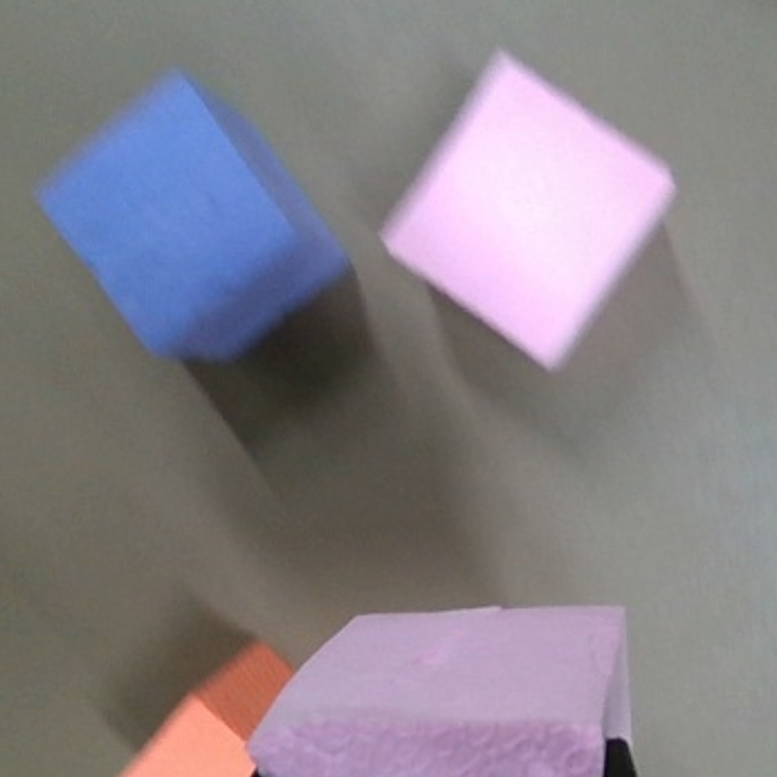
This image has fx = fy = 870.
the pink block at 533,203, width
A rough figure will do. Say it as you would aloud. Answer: six centimetres
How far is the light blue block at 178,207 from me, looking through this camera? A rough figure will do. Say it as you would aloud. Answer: twenty-five centimetres
